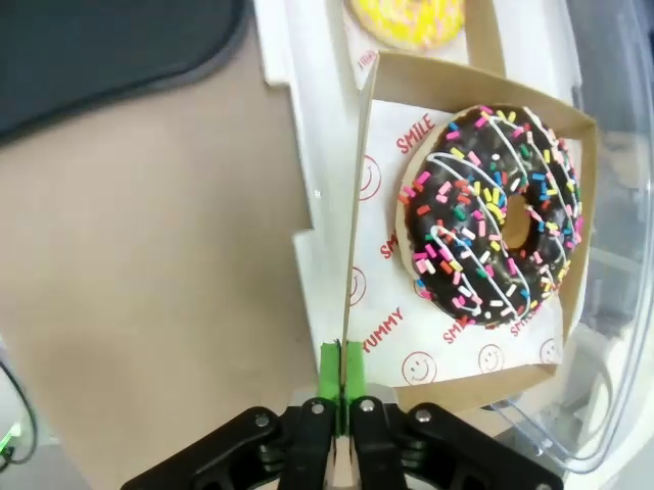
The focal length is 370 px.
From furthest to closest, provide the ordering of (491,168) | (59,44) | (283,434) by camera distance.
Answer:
1. (59,44)
2. (491,168)
3. (283,434)

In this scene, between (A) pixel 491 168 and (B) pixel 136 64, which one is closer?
(A) pixel 491 168

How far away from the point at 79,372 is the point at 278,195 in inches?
8.46

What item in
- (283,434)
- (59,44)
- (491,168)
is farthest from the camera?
(59,44)

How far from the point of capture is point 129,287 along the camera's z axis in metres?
0.239

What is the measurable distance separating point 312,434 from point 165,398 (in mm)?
224

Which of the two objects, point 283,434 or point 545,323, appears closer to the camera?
point 283,434

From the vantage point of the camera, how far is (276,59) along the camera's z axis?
204mm

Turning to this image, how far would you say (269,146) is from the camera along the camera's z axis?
229mm

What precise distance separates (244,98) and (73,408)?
28.8 centimetres

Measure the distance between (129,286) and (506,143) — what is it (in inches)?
9.61

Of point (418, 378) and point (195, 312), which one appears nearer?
point (418, 378)

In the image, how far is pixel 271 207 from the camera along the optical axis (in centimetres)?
24.0

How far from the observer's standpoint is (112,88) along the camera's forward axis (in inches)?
7.56

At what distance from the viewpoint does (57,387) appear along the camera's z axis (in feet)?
0.808

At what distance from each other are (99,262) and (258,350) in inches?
5.18

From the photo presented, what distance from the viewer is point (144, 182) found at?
0.728ft

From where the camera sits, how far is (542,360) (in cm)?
18.0

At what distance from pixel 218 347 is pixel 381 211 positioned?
16.6 cm

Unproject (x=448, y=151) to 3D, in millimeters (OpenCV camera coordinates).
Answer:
(48, -40, 132)

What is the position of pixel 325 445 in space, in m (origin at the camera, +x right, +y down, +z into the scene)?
(0.001, 0.046, 0.083)

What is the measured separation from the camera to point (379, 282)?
0.163 meters

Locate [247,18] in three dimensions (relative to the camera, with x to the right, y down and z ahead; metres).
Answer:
(-0.046, -0.150, 0.199)
